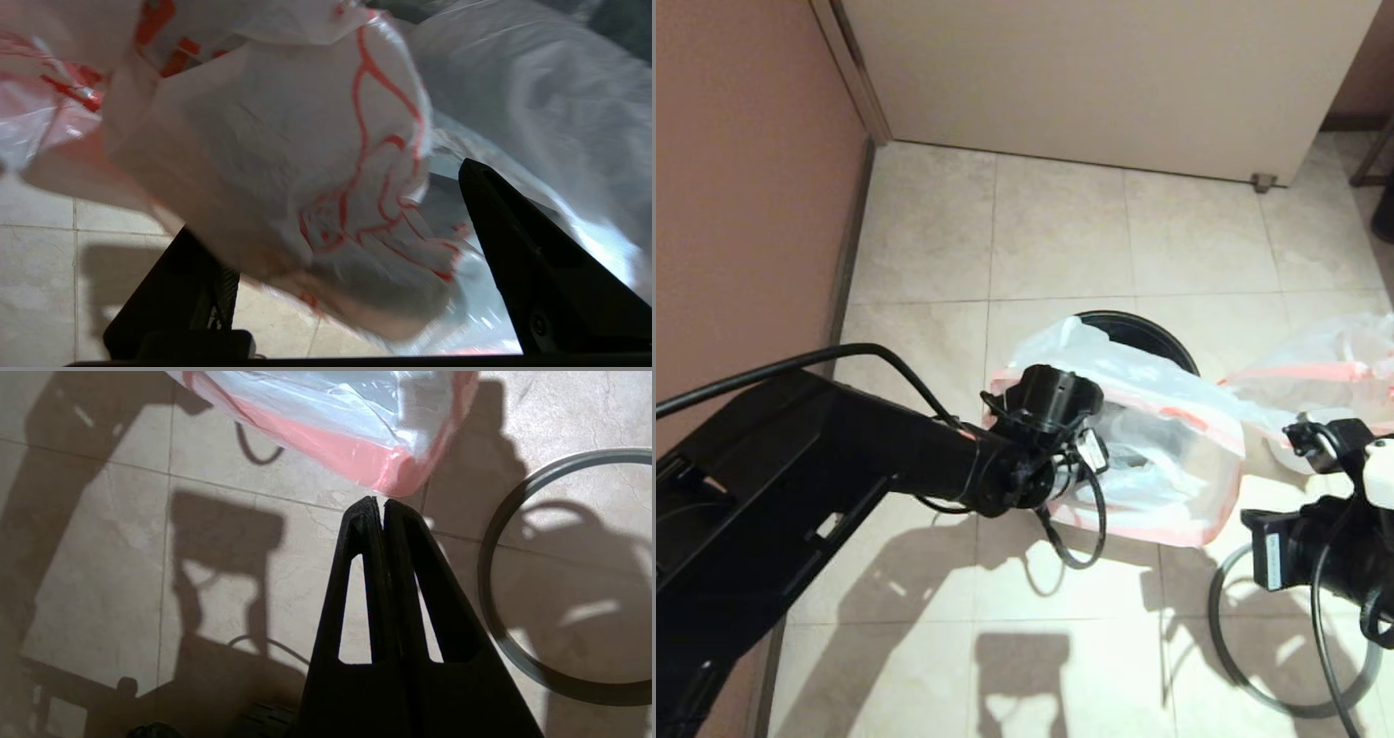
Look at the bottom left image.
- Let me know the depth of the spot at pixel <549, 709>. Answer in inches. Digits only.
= 20.0
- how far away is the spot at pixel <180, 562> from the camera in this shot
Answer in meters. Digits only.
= 0.610
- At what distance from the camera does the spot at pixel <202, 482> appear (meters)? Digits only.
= 0.572
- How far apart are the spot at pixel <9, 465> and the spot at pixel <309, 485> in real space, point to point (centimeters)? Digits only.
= 43.5
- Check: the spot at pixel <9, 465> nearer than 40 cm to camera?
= no
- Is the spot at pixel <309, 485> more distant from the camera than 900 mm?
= no
